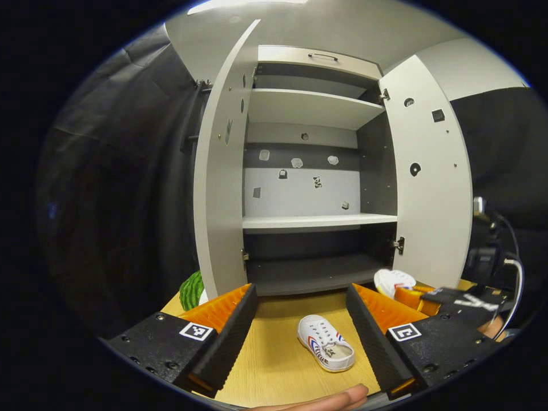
Prompt: Determine whether the surface at [337, 189] or the surface at [357, 324] is closer to the camera.
a: the surface at [337, 189]
b: the surface at [357, 324]
Response: b

Prompt: what is the distance from camera to the surface at [317, 197] minus the distance to the surface at [322, 335]
a: 71.2 centimeters
b: 41.0 centimeters
Response: b

Prompt: What distance is the surface at [412, 153] from the camera at?
a: 20.0 centimeters
b: 37.7 centimeters
Response: b

